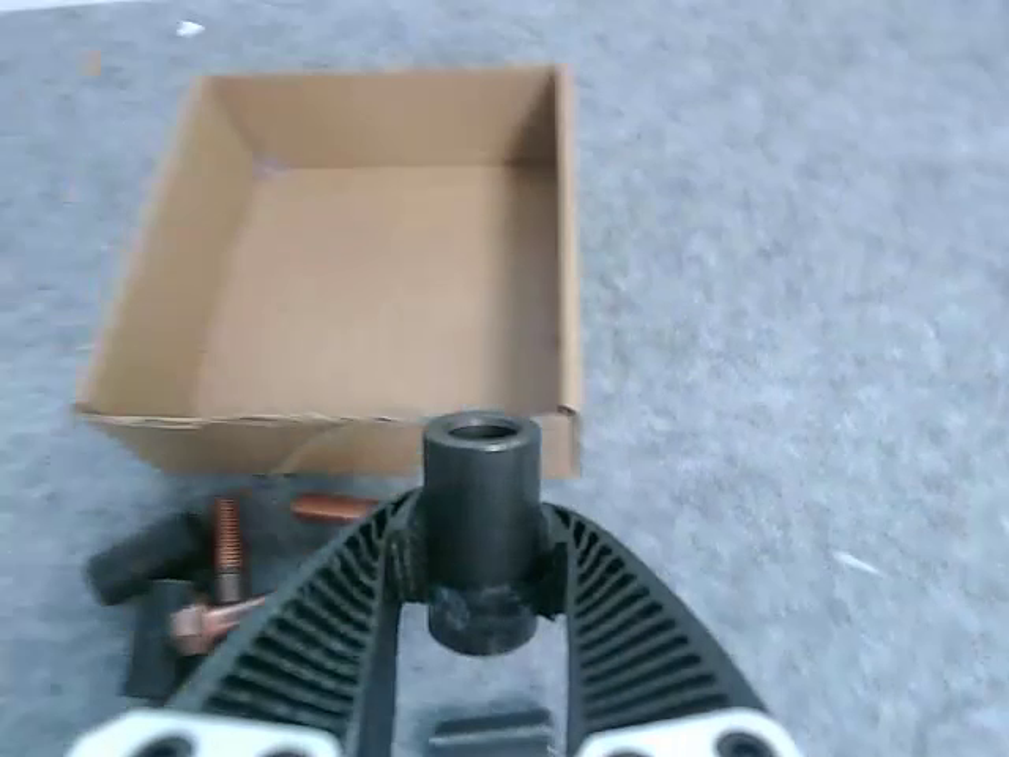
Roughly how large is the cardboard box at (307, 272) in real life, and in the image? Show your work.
Physical span ≈ 15.2 cm
Edge pixels: (128, 272), (576, 272)
Apparent span = 576 - 128 = 448 px
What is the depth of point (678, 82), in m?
0.348
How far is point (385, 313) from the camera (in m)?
0.291
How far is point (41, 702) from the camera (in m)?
0.226
